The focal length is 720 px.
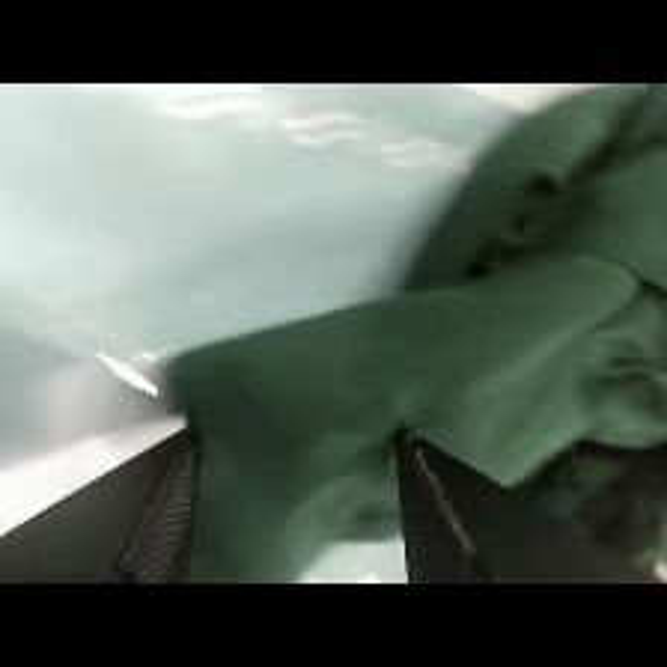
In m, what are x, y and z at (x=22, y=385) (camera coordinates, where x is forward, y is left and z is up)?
(0.141, 0.057, -0.008)

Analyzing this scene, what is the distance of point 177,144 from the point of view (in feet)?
0.46

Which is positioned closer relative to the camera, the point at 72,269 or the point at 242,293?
the point at 72,269

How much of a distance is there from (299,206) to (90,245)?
0.05 metres

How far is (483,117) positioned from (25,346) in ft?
0.46

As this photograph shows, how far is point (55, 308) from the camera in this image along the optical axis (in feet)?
0.45

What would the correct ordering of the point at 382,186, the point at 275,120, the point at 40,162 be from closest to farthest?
the point at 40,162 < the point at 275,120 < the point at 382,186

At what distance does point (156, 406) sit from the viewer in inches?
6.72

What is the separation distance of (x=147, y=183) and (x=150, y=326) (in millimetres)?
33

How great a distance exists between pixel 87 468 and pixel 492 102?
14.7 cm

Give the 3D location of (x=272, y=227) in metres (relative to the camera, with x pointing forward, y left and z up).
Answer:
(0.168, 0.009, 0.028)

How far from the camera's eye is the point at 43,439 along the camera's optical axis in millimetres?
151

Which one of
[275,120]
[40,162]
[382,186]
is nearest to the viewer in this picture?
[40,162]

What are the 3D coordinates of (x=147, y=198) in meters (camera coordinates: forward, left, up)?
(0.140, 0.032, 0.029)

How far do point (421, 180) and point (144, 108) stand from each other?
92 mm

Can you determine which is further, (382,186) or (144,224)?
(382,186)

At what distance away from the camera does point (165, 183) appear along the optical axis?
141mm

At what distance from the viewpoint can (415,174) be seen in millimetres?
196

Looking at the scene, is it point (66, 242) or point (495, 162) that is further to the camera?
point (495, 162)

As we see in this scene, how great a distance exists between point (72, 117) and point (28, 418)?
0.06 meters

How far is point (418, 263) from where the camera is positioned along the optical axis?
217 mm

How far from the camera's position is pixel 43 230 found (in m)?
0.13

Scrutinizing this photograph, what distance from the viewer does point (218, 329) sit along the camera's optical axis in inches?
6.80
